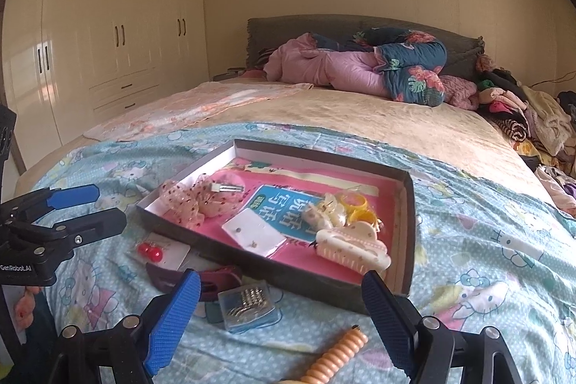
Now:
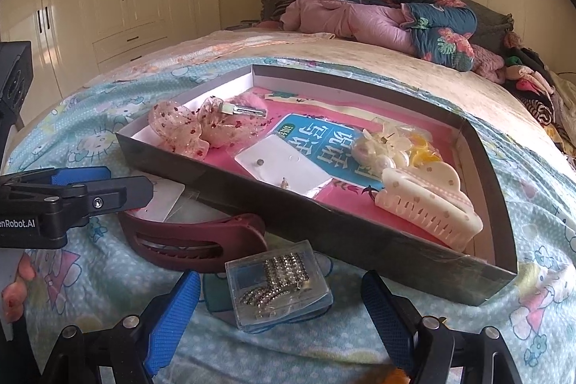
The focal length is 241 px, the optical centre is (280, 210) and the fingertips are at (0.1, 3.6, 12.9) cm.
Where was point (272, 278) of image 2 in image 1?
[244, 301]
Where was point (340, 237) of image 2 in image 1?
[284, 277]
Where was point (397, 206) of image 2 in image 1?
[329, 254]
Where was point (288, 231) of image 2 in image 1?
[256, 274]
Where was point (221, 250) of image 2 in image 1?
[215, 287]
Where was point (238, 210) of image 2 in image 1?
[225, 263]
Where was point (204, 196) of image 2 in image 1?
[203, 253]
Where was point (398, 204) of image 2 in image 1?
[329, 254]
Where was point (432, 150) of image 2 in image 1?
[367, 207]
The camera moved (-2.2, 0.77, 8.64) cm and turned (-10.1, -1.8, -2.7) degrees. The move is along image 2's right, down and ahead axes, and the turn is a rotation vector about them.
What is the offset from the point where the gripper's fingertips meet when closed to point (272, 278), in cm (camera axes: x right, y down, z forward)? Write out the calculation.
Match in image 1: (244, 301)
Lens distortion: too large to triangulate
Depth by eye ≈ 10.3 cm
Right of the camera = (x - centre x) * depth / focal length = (272 - 280) * 10.3 / 241 = -0.3 cm
Down from the camera = (y - centre y) * depth / focal length = (278 - 210) * 10.3 / 241 = 2.9 cm
Offset = (right, down, depth) - fingertips = (-0.3, 2.9, 10.3) - (0.1, 3.6, 12.9) = (-0.4, -0.7, -2.6) cm
Is that point where the fingertips would close? maybe
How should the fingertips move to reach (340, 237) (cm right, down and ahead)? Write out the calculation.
Match in image 1: (284, 277)
Lens distortion: small
Corrected for the turn = (284, 277) rotated by (10.1, 1.8, 2.7) degrees = (289, 233)
Parallax in x = 289 - 340 = -51 px
Pixels from centre = 289 - 280 = 9 px
Depth = (focal length * move right - pixels from centre * move ahead) / parallax = (241 * (-2.2) - 9 * 8.64) / (-51) = (-530.2 - 77.76) / (-51) = -607.96 / (-51) = 11.9 cm
Right of the camera = (x - centre x) * depth / focal length = (340 - 280) * 11.9 / 241 = 3.0 cm
Down from the camera = (y - centre y) * depth / focal length = (237 - 210) * 11.9 / 241 = 1.3 cm
Offset = (right, down, depth) - fingertips = (3.0, 1.3, 11.9) - (0.1, 3.6, 12.9) = (2.9, -2.3, -1.0) cm
Is that point where the fingertips would close? no
